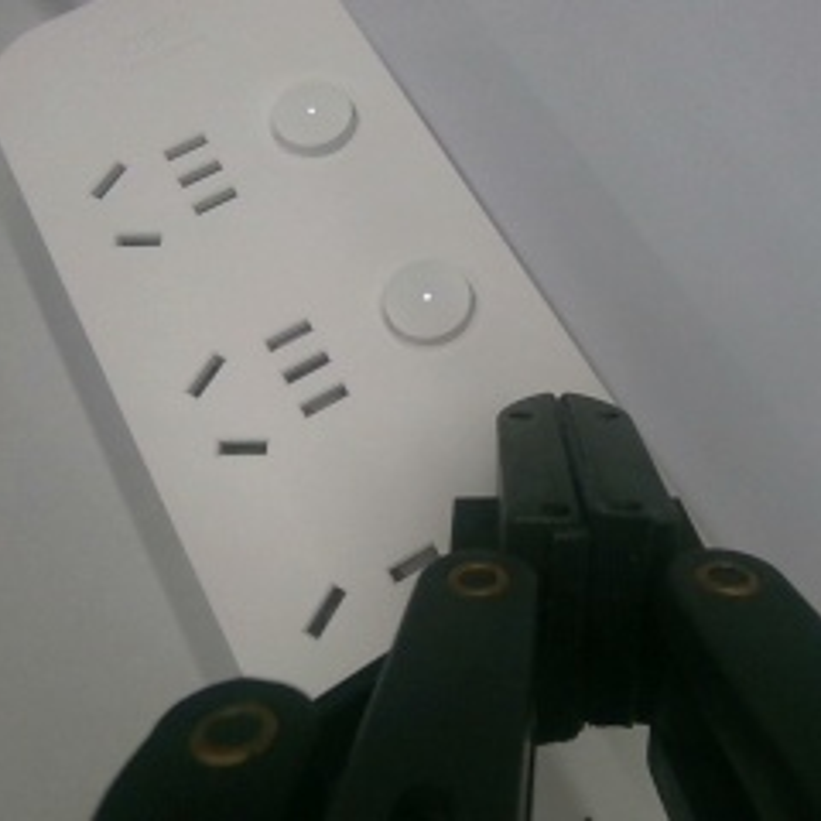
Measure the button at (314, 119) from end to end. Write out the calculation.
Real size ≈ 1.5 cm
Edges: (271, 119), (354, 119)
Size in the image = 354 - 271 = 83 px
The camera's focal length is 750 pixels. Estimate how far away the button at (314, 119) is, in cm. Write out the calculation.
Depth = focal length × real size / size in the image = 750 × 1.5 / 83 = 13.6 cm
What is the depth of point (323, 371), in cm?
11.7
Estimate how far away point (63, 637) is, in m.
0.13
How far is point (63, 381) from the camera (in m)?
0.15
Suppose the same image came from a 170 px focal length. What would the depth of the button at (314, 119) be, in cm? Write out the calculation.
Depth = focal length × real size / size in the image = 170 × 1.5 / 83 = 3.1 cm
